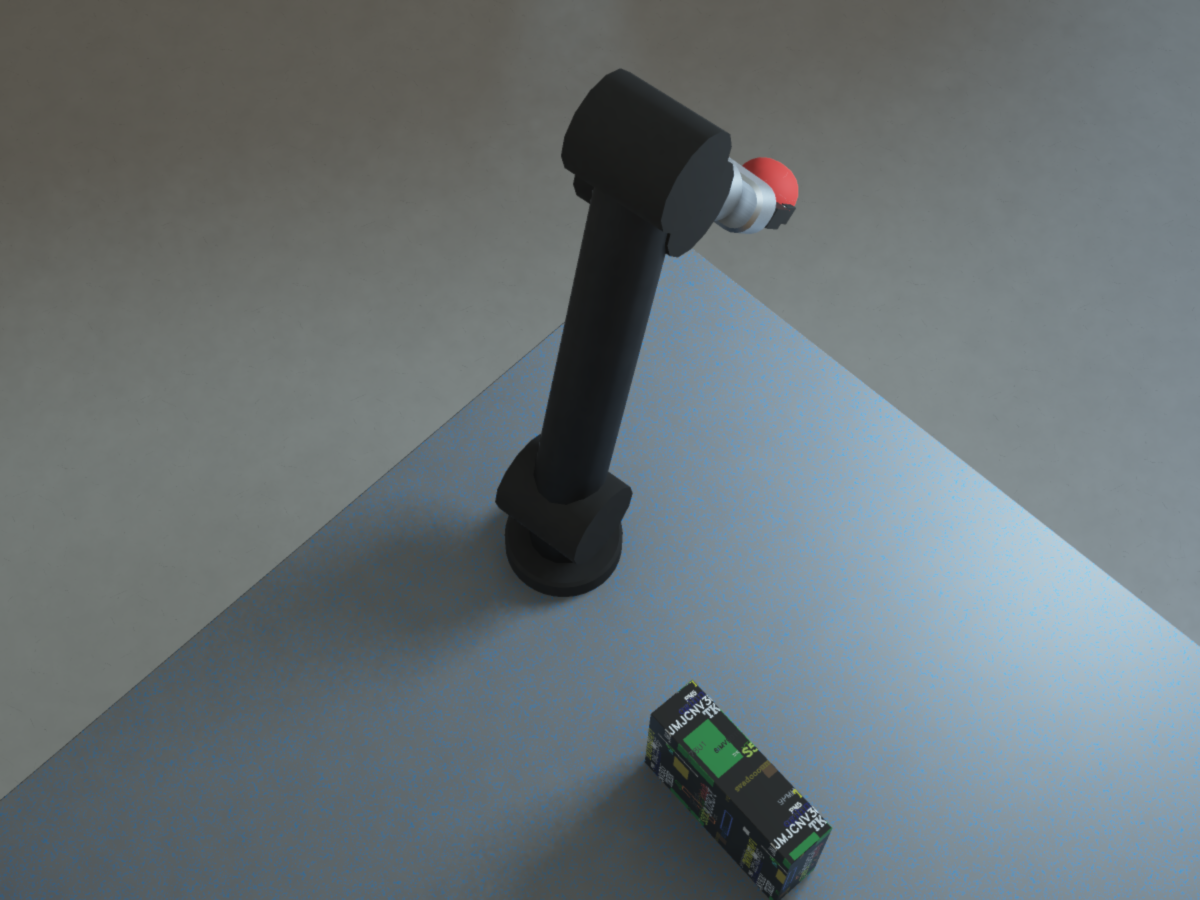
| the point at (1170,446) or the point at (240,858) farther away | the point at (1170,446) |
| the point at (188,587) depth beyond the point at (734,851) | 1.2 m |
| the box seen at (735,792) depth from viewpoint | 1.8 m |
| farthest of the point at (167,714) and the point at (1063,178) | the point at (1063,178) |
